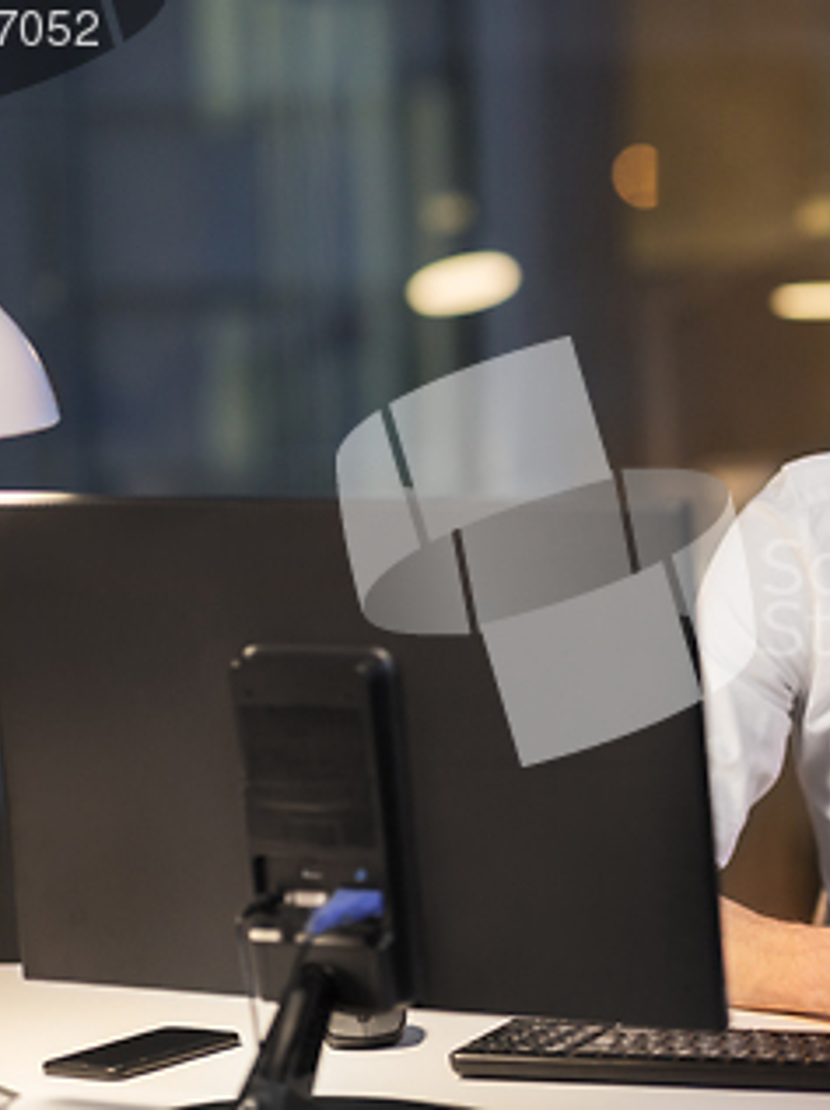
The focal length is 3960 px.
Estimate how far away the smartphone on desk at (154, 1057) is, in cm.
261.9
